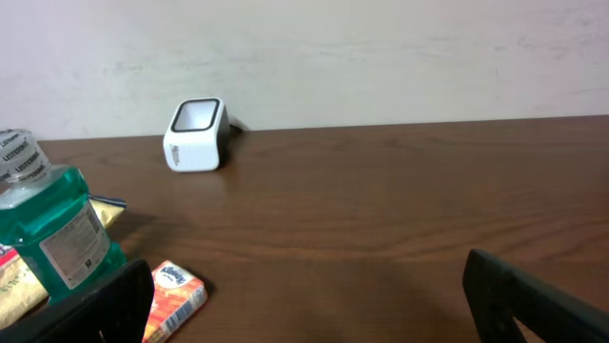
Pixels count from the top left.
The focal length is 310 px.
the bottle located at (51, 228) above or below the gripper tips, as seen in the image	above
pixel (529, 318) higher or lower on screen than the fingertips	lower
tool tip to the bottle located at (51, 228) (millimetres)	248
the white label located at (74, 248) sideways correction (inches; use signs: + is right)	-7.7
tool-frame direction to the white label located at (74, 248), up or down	down
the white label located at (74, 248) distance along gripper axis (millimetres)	138
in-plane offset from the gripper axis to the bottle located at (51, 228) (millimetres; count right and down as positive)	-199, 72
